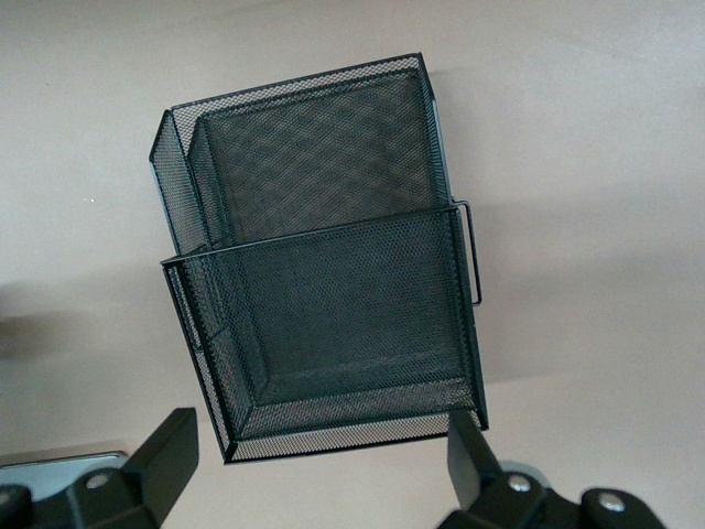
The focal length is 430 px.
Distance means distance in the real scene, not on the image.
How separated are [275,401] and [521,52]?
465 millimetres

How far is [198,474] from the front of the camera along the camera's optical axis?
585 millimetres

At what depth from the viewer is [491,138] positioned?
0.459 metres

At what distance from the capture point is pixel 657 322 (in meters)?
0.496

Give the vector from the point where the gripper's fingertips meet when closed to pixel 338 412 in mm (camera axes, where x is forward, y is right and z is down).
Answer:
(264, -6, 87)

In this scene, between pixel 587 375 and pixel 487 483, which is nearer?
pixel 487 483

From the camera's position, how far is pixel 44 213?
0.510 metres

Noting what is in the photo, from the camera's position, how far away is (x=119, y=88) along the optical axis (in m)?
0.471

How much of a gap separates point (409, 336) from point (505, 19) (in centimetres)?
35.8

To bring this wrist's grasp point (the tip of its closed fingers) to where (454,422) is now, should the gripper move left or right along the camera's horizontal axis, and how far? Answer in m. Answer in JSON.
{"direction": "right", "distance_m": 0.043}

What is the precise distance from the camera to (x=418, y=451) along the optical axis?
0.555 m

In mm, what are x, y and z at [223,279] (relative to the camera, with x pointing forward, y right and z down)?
(458, -142, 14)

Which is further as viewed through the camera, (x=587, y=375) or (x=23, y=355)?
(x=23, y=355)

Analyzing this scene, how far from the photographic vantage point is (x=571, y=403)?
527 mm

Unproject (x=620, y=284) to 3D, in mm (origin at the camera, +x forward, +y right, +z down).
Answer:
(488, 306, 21)

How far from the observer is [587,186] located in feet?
1.525

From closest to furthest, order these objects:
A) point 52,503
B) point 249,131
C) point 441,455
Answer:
point 52,503 → point 249,131 → point 441,455

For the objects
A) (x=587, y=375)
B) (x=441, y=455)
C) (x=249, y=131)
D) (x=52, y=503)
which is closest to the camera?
(x=52, y=503)

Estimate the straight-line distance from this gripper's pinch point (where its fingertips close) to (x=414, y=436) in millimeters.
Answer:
245

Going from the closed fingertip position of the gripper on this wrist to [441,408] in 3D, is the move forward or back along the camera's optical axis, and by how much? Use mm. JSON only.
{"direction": "forward", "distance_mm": 241}

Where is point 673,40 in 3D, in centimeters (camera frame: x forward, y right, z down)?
(42.7, 32.1, -22.8)

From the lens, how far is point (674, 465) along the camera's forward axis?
21.22 inches

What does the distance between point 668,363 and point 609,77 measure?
0.338 metres

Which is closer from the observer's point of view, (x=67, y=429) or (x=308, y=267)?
(x=308, y=267)

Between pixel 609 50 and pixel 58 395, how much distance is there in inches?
30.73

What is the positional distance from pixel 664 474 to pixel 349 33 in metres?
0.659

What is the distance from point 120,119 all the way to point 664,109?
0.591m
